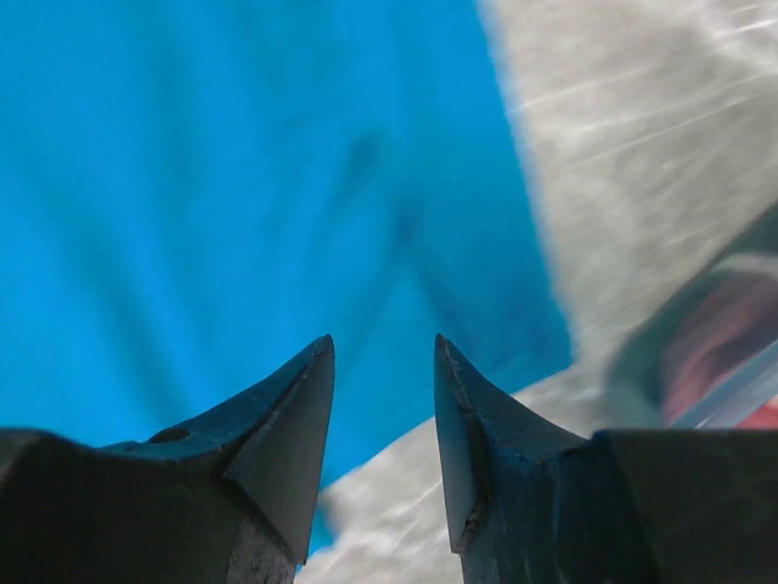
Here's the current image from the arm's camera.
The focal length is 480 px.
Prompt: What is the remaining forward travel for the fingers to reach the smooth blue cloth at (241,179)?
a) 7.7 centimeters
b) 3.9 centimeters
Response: a

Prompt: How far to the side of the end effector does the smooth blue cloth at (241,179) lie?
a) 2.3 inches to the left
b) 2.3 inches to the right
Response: a

